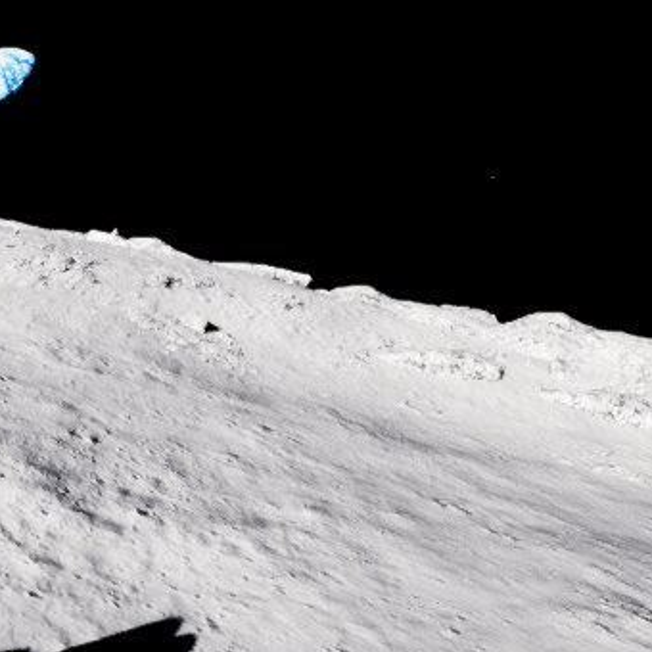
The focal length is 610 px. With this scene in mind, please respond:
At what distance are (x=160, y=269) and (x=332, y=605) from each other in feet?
161

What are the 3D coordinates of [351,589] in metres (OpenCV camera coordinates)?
(0.93, 8.29, 20.23)

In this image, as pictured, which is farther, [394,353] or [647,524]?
[394,353]

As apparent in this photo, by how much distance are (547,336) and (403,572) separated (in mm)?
56298

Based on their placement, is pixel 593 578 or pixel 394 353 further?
pixel 394 353

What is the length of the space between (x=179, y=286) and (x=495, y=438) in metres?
33.4

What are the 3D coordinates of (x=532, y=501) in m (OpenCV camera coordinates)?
(11.38, 9.51, 33.54)

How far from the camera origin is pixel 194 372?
45461 millimetres

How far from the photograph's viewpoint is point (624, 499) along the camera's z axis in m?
39.4

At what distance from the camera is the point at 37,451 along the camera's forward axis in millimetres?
25684

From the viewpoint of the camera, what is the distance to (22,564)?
1858cm

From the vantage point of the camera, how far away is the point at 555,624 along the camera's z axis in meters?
19.4

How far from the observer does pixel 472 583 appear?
71.1 ft

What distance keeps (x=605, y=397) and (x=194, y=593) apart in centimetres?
4845

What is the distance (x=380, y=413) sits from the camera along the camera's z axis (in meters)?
48.4

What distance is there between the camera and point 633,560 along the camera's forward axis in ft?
86.5

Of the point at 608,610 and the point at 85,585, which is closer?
the point at 85,585

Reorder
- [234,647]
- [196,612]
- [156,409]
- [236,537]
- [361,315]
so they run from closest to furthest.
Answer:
[234,647]
[196,612]
[236,537]
[156,409]
[361,315]

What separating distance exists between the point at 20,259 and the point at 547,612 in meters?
52.5

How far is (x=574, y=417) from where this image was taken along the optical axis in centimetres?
5496

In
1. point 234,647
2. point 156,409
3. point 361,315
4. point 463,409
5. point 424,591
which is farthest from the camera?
point 361,315

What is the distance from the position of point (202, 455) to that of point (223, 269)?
150 feet

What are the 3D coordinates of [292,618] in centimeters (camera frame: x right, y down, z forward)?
(-83, 815, 1814)
